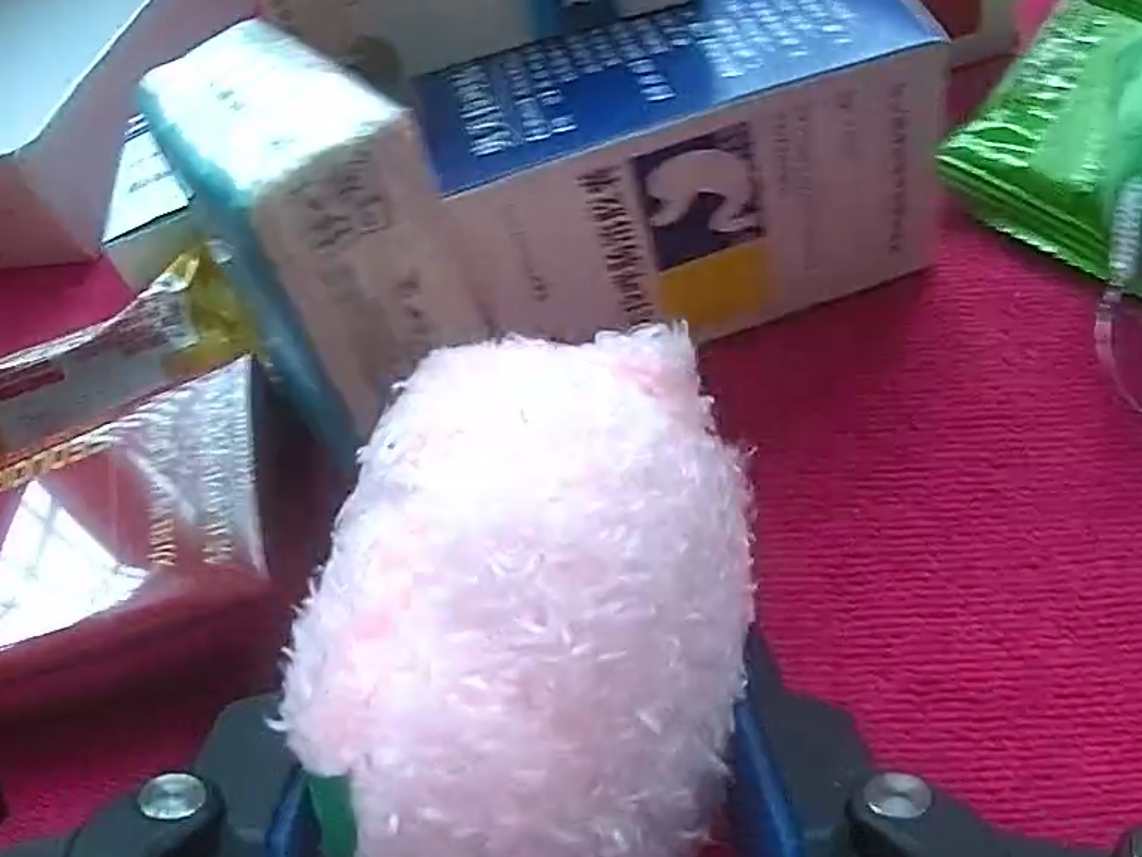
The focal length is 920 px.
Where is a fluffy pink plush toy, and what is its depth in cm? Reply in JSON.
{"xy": [515, 660], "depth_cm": 7.9}
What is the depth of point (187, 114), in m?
0.115
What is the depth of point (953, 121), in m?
0.181
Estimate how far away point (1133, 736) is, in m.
0.102
